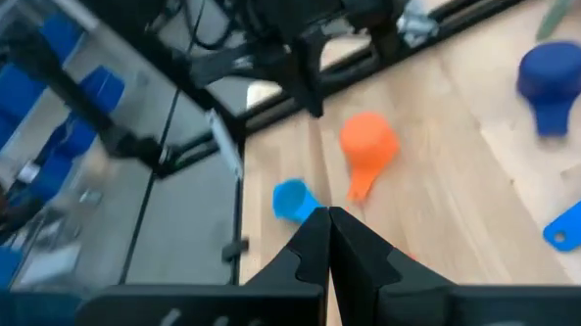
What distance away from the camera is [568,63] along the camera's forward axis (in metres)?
0.369

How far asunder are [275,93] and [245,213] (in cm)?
28.5

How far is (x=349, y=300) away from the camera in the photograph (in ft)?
0.254

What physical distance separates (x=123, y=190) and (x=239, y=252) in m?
2.520

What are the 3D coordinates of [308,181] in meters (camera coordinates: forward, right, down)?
(0.553, 0.031, 0.032)

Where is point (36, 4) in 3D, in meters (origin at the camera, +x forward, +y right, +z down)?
(3.166, -2.513, -1.572)

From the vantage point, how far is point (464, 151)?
0.429 metres

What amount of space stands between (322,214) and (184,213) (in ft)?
6.894

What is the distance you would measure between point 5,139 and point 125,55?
6.152 feet

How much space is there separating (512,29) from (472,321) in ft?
1.981

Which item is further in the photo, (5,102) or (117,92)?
(117,92)

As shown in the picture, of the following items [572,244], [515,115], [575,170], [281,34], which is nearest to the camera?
[281,34]

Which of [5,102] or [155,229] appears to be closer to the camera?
[155,229]

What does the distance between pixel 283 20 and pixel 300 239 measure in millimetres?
232

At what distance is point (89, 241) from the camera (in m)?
2.531

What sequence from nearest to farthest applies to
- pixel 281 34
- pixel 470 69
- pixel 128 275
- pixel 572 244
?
pixel 281 34 < pixel 572 244 < pixel 470 69 < pixel 128 275

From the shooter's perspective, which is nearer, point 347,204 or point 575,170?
point 575,170

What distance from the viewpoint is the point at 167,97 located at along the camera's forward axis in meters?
3.260

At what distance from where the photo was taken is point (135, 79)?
11.678 feet

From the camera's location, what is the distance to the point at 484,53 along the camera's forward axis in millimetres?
494

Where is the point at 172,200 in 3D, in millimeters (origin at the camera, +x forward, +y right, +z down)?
(2216, -818, 259)

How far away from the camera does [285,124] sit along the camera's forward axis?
26.39 inches

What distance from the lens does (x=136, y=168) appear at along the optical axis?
9.120 feet
